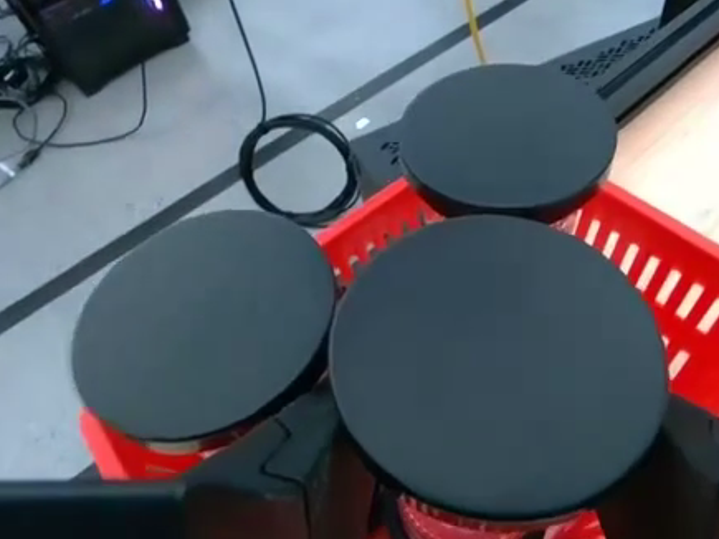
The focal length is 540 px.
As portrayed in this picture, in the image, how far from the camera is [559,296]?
76 mm

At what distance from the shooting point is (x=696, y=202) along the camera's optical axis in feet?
0.685

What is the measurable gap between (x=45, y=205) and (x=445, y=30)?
4.401ft

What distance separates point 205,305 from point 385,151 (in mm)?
622

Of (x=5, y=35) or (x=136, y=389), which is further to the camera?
(x=5, y=35)

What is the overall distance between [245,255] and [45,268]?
1.528 meters

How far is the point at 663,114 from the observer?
0.243m

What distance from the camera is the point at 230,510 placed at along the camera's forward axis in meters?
0.043

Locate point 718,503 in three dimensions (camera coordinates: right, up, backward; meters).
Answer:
(0.039, -0.026, -0.054)

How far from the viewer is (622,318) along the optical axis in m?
0.072

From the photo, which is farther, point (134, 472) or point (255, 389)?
point (134, 472)

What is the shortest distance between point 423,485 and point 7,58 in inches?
93.65

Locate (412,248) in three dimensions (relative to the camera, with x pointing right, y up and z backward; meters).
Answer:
(0.008, 0.003, -0.083)

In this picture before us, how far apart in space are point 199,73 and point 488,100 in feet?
6.358

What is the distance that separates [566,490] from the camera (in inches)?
2.39

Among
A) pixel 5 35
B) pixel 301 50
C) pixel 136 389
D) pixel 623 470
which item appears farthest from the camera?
pixel 5 35

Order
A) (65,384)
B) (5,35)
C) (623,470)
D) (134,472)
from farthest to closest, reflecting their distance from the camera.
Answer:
(5,35)
(65,384)
(134,472)
(623,470)

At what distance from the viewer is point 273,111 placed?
167.9 cm

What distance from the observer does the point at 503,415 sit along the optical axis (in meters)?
0.066

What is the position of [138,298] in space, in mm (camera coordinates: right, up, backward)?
(-37, -5, -94)

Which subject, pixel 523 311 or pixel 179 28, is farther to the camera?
pixel 179 28

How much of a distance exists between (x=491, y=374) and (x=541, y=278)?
0.058 feet

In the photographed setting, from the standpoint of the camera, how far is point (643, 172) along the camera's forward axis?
22.3 cm
